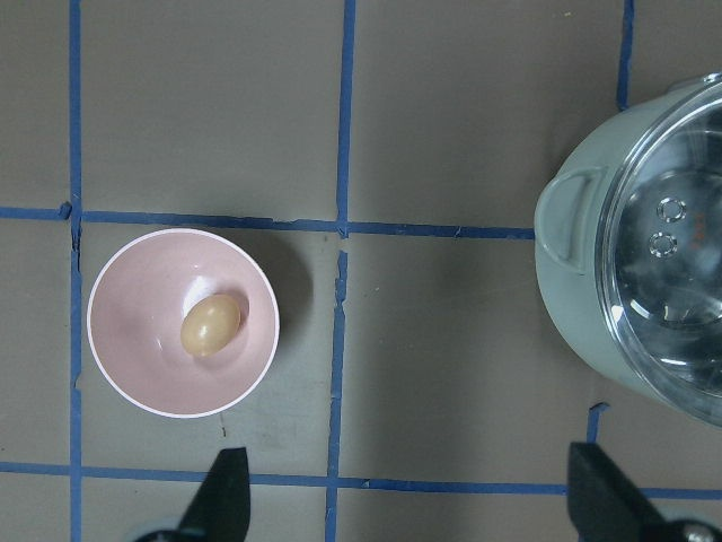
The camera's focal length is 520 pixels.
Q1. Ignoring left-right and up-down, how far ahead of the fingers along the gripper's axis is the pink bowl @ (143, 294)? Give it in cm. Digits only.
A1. 29.6

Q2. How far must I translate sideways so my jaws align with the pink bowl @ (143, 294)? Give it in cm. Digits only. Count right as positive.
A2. -20.4

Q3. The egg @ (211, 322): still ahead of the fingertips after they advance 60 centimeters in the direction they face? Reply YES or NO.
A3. NO

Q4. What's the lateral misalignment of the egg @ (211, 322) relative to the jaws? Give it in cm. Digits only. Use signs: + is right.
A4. -14.1

